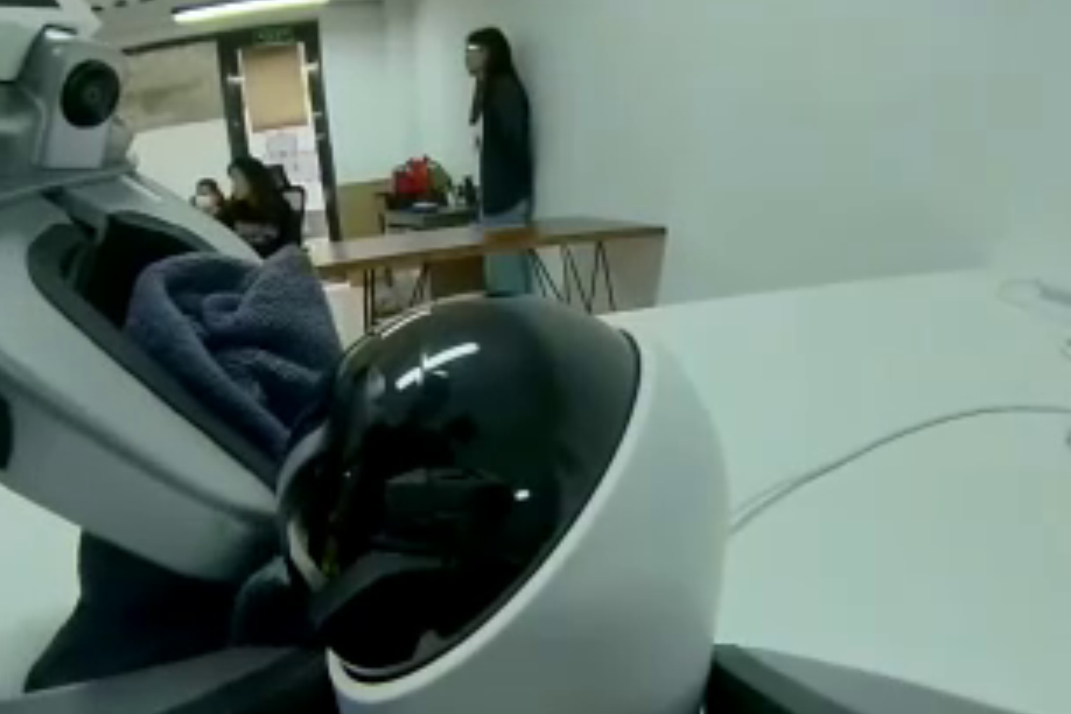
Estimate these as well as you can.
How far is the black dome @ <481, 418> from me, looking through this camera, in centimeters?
6.2 cm.
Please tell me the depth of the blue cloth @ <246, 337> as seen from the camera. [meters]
0.106 m.
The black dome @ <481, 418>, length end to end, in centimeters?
5.3 cm.
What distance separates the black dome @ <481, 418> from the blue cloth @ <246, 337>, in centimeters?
7.2 cm.
